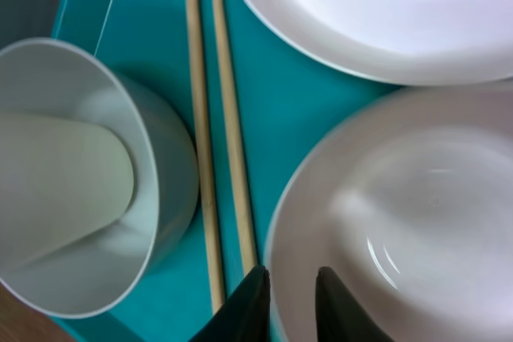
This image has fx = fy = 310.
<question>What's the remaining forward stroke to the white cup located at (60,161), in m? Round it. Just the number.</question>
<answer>0.05</answer>
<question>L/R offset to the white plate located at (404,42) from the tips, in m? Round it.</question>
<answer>right: 0.05</answer>
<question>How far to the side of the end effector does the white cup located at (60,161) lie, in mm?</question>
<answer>left: 100</answer>
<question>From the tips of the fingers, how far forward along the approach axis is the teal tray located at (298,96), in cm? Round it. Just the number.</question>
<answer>7</answer>
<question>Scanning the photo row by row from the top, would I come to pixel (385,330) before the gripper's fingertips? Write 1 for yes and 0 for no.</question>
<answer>0</answer>
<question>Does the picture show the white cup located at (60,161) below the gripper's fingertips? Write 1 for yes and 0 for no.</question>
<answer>0</answer>
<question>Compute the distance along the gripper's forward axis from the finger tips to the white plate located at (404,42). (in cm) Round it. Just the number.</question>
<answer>6</answer>
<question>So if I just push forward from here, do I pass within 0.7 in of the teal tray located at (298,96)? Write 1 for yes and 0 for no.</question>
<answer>0</answer>
